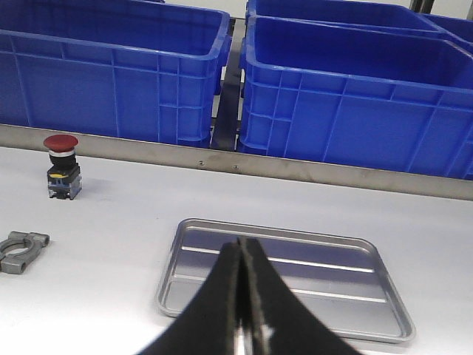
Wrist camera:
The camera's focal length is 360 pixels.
Query: For the shallow ridged metal tray @ (337, 275), what's the left/right correction for the gripper in cm?
Result: right: 10.7 centimetres
Query: Would the gripper still be short of the shallow ridged metal tray @ (337, 275) after advancing 10 centimetres in the direction it points? Reply YES or NO.
Result: YES
